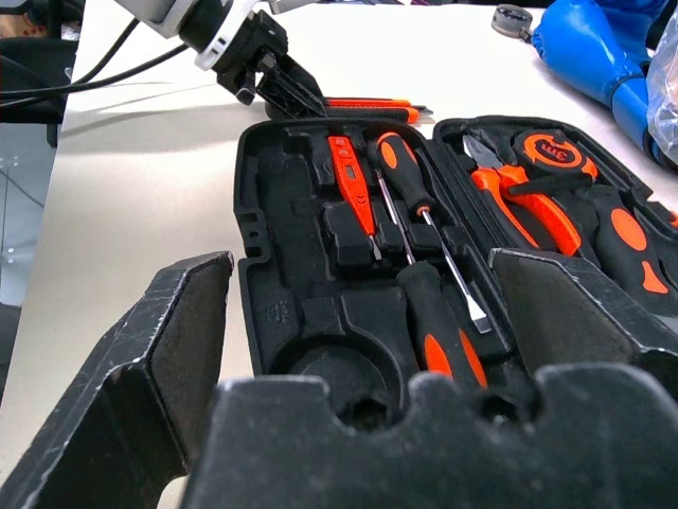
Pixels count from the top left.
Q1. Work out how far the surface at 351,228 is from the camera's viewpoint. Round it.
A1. 0.25 meters

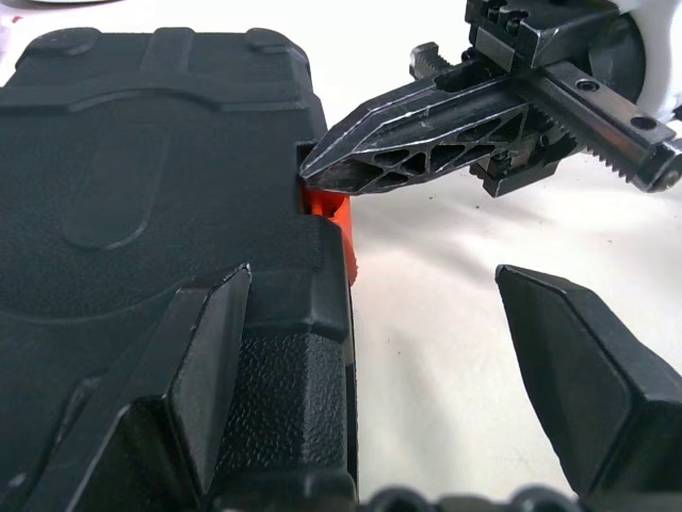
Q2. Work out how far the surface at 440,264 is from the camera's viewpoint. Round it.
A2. 0.19 meters

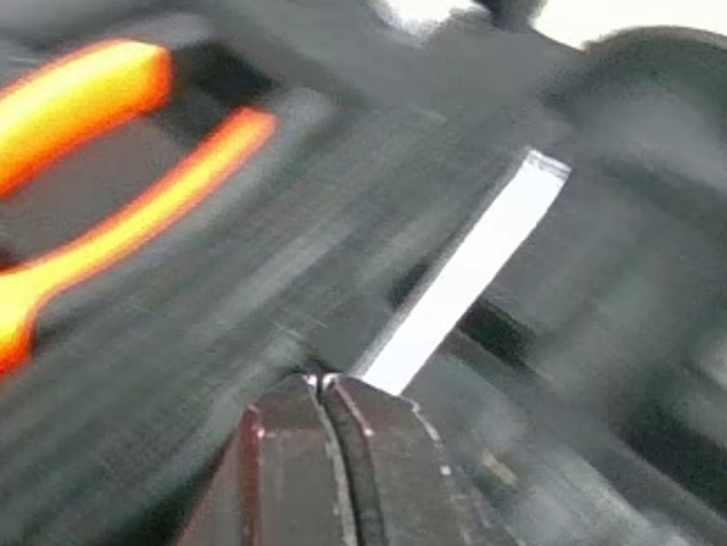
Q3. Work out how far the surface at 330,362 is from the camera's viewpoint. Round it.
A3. 0.13 meters

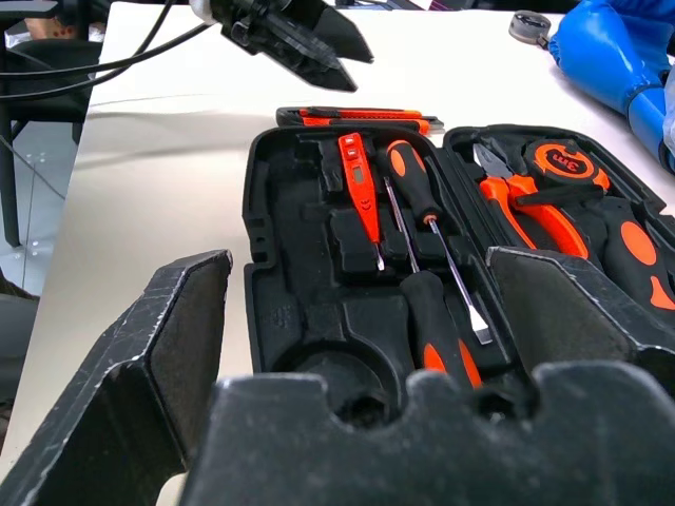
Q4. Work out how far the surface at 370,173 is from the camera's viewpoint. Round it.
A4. 0.30 meters

